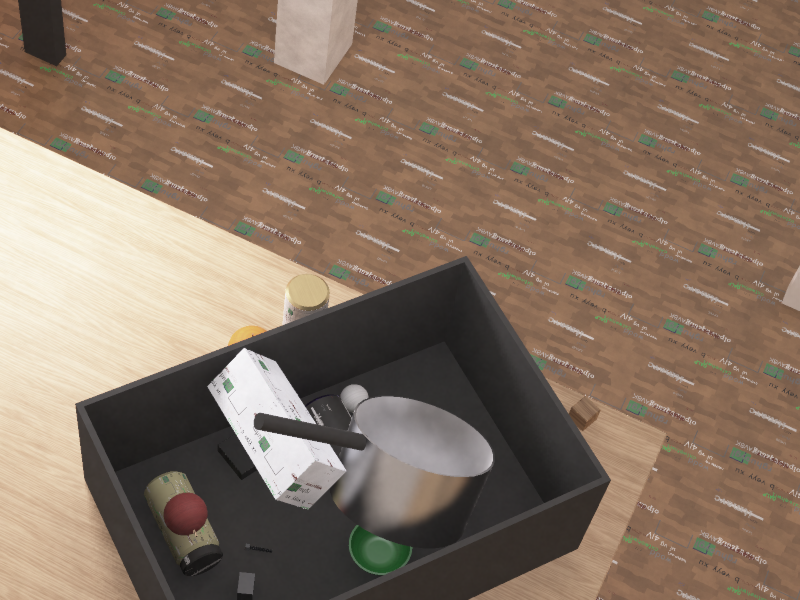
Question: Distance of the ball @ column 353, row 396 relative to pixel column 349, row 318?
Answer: 0.5 ft

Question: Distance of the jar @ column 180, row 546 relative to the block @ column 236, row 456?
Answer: 0.6 ft

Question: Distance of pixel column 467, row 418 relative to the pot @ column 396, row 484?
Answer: 1.3 ft

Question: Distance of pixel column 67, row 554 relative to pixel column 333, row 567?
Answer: 1.2 ft

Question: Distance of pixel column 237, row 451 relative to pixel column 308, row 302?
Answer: 0.8 ft

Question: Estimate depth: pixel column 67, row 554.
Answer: 7.2 ft

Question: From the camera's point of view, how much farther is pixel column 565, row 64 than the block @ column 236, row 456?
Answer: 5.7 ft

